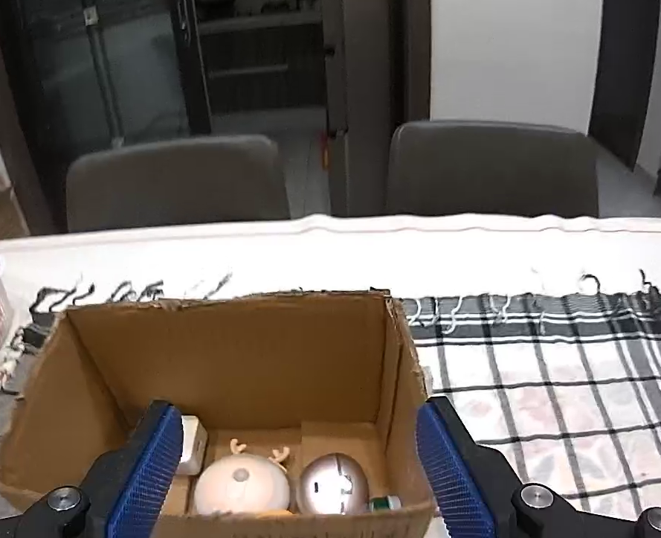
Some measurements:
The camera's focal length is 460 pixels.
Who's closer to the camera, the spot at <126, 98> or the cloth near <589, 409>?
cloth near <589, 409>
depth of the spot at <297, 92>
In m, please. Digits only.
3.205
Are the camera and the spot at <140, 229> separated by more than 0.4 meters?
Yes
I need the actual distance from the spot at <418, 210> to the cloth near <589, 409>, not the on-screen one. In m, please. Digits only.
0.409
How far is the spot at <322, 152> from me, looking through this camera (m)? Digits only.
2.635
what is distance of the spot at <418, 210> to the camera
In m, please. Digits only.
0.700
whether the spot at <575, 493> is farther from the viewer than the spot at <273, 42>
No
